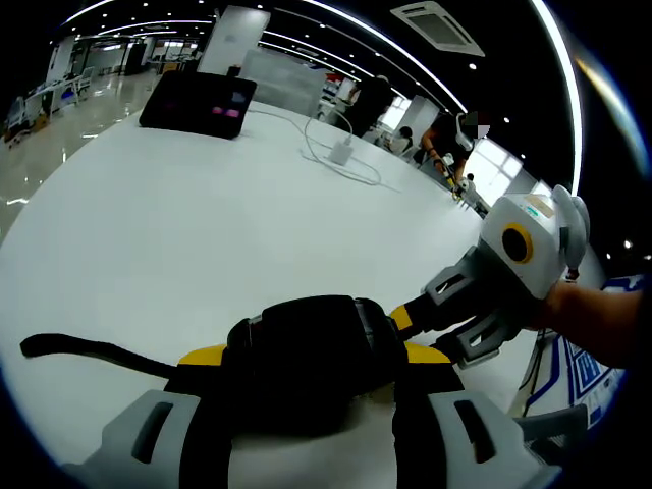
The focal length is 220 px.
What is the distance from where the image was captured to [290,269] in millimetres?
200

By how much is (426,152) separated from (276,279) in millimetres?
1457

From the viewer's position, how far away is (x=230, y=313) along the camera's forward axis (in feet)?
0.47

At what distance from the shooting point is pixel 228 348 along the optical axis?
8.2cm

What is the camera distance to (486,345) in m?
0.10

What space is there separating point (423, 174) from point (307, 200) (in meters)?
1.15

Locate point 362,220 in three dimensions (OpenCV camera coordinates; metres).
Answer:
(0.066, -0.043, 0.333)

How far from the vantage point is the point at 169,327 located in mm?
113

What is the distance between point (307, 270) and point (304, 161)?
28.5cm

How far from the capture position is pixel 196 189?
0.22m

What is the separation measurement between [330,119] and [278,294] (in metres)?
2.90

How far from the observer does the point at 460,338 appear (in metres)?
0.12

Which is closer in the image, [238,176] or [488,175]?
[238,176]

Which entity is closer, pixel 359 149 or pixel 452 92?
pixel 359 149

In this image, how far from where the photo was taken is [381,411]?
0.426 feet

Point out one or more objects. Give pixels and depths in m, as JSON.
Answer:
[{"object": "case", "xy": [301, 326], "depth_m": 0.077}]

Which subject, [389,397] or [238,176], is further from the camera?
[238,176]

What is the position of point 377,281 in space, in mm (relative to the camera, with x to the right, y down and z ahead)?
(66, 39, 242)
